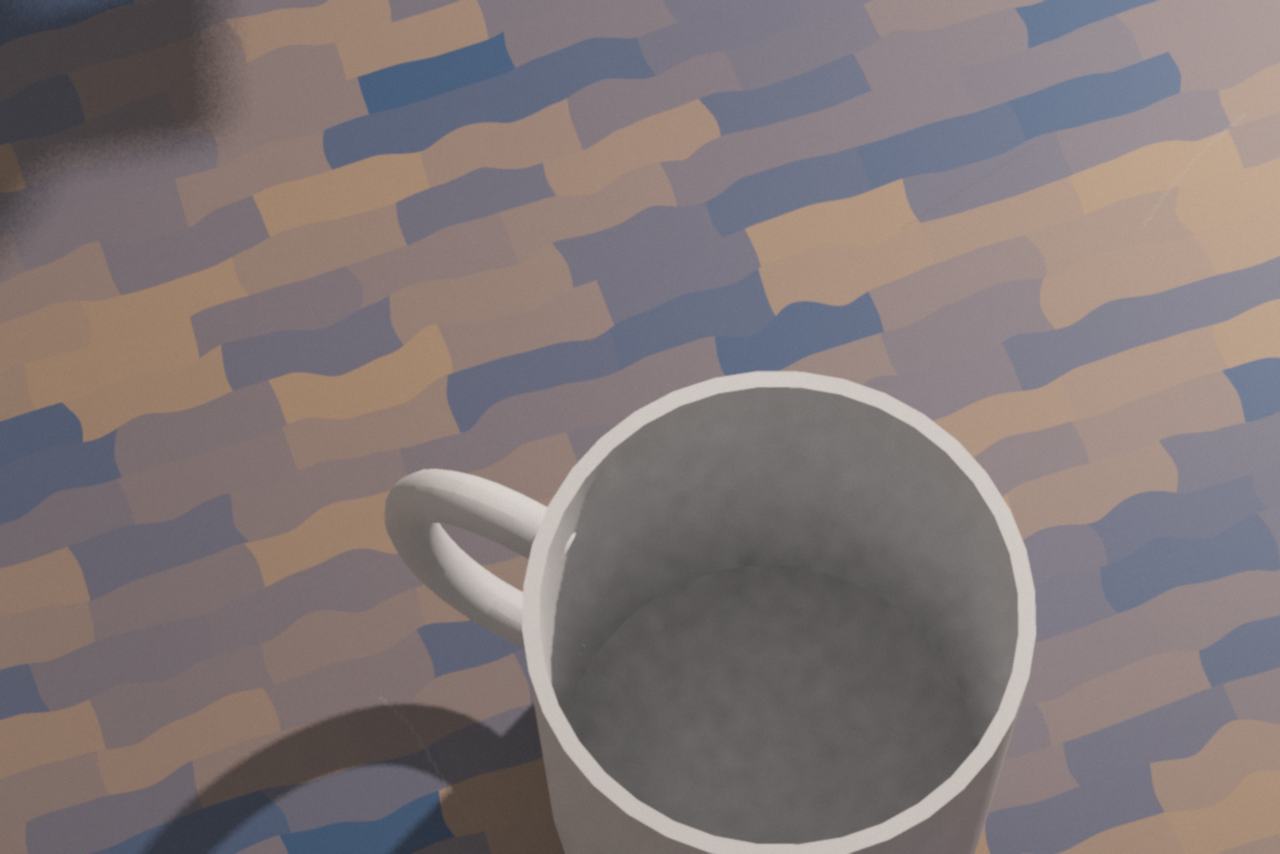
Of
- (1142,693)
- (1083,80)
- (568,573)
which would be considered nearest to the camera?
(568,573)

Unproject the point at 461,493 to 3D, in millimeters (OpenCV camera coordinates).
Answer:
(-32, 12, 640)

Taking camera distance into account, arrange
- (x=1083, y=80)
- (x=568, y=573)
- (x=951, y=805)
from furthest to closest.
(x=1083, y=80)
(x=568, y=573)
(x=951, y=805)

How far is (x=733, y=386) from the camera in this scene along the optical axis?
630mm

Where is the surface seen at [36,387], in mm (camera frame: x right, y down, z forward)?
(-128, -8, 747)

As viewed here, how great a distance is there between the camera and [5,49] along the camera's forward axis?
2.542ft

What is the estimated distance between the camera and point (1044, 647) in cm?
72.3

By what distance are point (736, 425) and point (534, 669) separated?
0.214ft

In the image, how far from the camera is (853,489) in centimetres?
67.2

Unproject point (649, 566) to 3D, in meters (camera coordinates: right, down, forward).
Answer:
(0.002, 0.028, 0.703)

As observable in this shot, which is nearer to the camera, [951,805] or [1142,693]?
[951,805]

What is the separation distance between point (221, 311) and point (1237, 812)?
0.237 metres

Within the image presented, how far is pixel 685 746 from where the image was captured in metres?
0.713

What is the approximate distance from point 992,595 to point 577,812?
0.086 metres

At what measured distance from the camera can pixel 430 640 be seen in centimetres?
72.6

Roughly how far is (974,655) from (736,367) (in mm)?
93

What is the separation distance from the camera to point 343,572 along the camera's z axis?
0.731 metres

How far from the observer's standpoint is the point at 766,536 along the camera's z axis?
708mm

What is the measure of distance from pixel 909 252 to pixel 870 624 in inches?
3.35

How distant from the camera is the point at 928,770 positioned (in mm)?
710

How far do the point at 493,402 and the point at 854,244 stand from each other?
0.085 meters

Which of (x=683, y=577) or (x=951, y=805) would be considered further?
(x=683, y=577)
